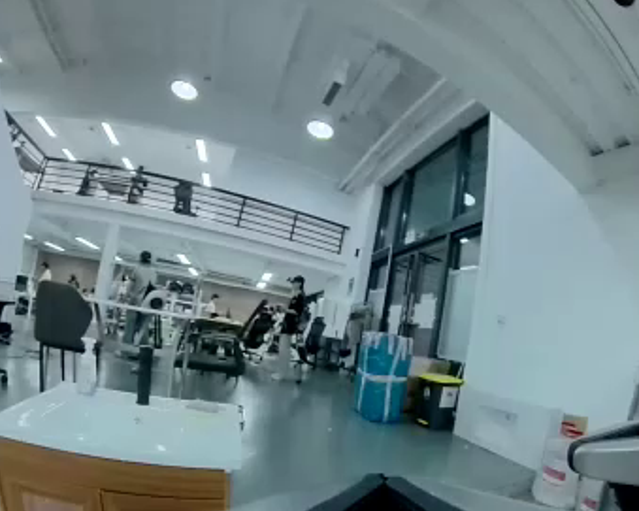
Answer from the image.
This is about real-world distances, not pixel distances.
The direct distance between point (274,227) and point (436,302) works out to 4.4 metres.
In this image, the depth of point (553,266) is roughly 2.0 metres.
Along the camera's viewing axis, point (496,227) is 2.8 metres out.
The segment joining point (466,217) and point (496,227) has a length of 1.0 metres.
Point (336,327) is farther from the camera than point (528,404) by 4.9 metres.
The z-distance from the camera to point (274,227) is 7.1 metres.
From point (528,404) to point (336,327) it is 5.0 metres.
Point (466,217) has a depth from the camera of 3.7 metres.
